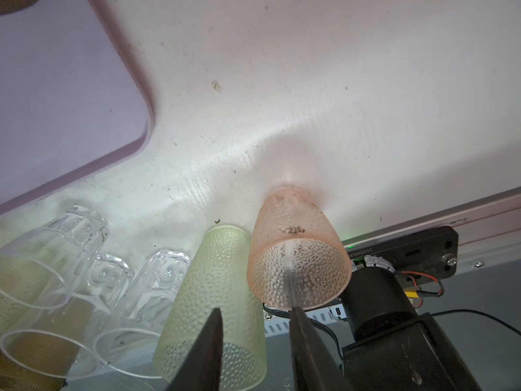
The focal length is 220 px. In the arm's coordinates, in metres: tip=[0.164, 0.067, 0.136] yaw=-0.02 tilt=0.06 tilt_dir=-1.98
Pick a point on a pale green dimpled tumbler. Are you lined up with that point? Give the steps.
Pale green dimpled tumbler: at (214, 285)
Spot straight below the gripper: (260, 179)
Error right in the image ≈ -0.033 m
Error up in the image ≈ -0.046 m
Image right, in the arm's axes = (cos(yaw), sin(yaw)) = (cos(-0.02), sin(-0.02)) = (1.000, -0.020)
Image up, in the arm's axes = (-sin(yaw), cos(yaw)) = (0.020, 1.000)
Move = error right × image right + error up × image up = -0.033 × (1.000, -0.020) + (-0.046) × (0.020, 1.000) = (-0.034, -0.045) m
Target = tip + move = (0.164, 0.067) + (-0.034, -0.045) = (0.130, 0.022) m
Distance to move = √((-0.034)² + (-0.045)²) = 0.056 m
Lined up (within 0.02 m)? 0.056 ≥ 0.02, so no
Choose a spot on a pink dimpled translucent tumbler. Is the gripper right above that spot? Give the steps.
Pink dimpled translucent tumbler: at (299, 261)
Spot straight below the gripper: (260, 179)
Error right in the image ≈ 0.028 m
Error up in the image ≈ -0.020 m
Image right, in the arm's axes = (cos(yaw), sin(yaw)) = (cos(-0.02), sin(-0.02)) = (1.000, -0.020)
Image up, in the arm's axes = (-sin(yaw), cos(yaw)) = (0.020, 1.000)
Move = error right × image right + error up × image up = 0.028 × (1.000, -0.020) + (-0.020) × (0.020, 1.000) = (0.028, -0.021) m
Target = tip + move = (0.164, 0.067) + (0.028, -0.021) = (0.192, 0.046) m
Distance to move = √(0.028² + (-0.021)²) = 0.035 m
Lined up (within 0.02 m)? 0.035 ≥ 0.02, so no
